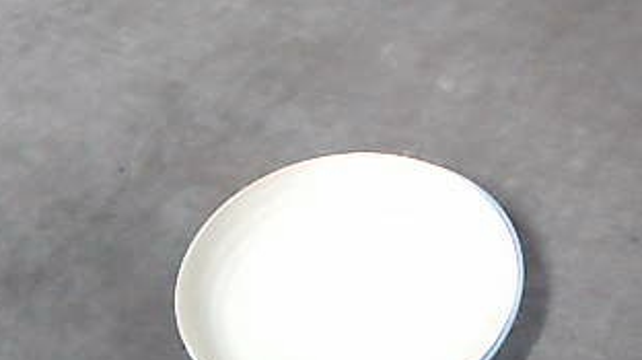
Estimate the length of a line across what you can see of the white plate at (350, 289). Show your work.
Actual size ≈ 21.1 cm
Edges: (175, 292), (521, 292)
Size in pixels = 521 − 175 = 346 px
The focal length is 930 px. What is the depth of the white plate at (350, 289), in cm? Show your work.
Depth = focal length × actual size ÷ size in pixels = 930 × 21.1 ÷ 346 = 56.7 cm
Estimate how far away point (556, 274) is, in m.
0.548
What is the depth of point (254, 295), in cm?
57.7
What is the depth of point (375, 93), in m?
0.678
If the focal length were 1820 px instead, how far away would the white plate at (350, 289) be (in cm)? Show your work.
Depth = focal length × actual size ÷ size in pixels = 1820 × 21.1 ÷ 346 = 111.0 cm
